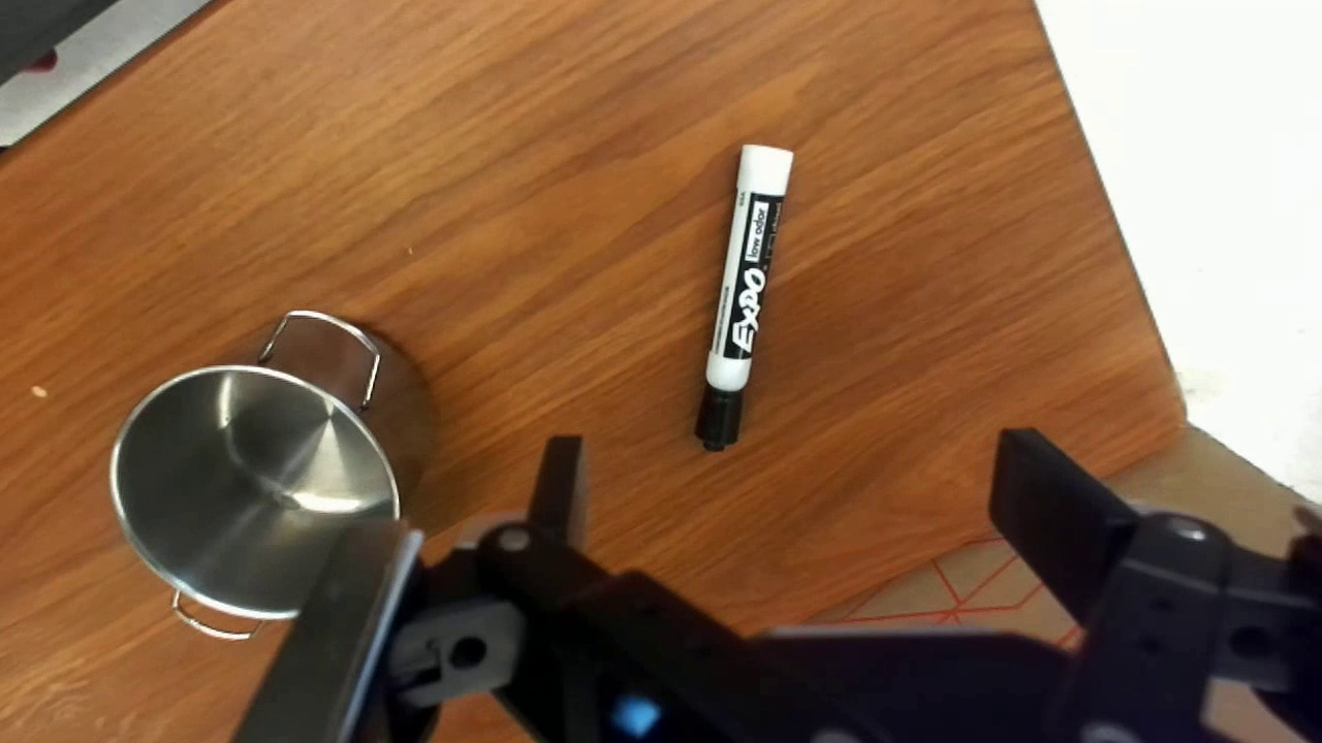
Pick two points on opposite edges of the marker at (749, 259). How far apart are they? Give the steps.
Physical size ≈ 12.3 cm
Edges: (718, 451), (768, 146)
Apparent size = √((768 − 718)² + (451 − 146)²) = 309 px
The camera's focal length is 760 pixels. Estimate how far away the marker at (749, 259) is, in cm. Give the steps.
Distance = focal length × physical size ÷ apparent size = 760 × 12.3 ÷ 309 = 30.3 cm
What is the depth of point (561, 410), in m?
0.318
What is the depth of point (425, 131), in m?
0.279
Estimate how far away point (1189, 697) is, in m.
0.074
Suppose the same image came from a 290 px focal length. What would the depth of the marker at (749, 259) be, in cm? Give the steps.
Distance = focal length × physical size ÷ apparent size = 290 × 12.3 ÷ 309 = 11.5 cm
